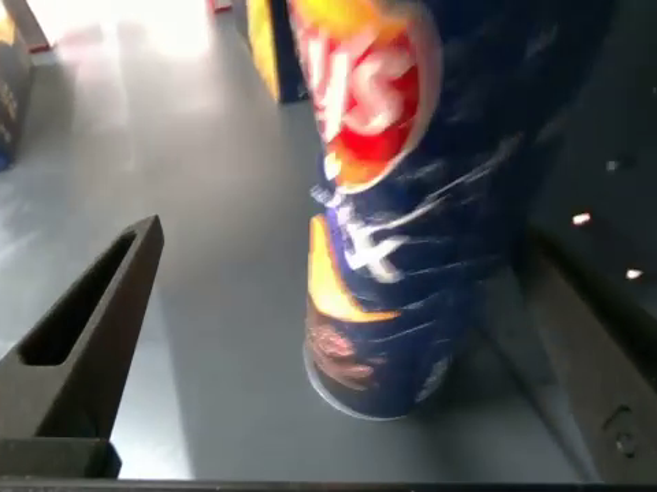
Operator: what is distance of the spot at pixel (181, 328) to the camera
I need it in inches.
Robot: 9.1 inches.
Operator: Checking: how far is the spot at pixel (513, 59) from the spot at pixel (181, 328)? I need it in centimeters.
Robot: 20.5 centimeters.
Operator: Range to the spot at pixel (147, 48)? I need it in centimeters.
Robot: 42.4 centimeters.
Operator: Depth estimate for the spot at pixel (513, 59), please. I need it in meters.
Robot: 0.076 meters.
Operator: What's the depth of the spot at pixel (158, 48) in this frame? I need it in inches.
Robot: 16.7 inches.
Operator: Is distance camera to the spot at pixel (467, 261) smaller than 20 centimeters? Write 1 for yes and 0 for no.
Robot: 1
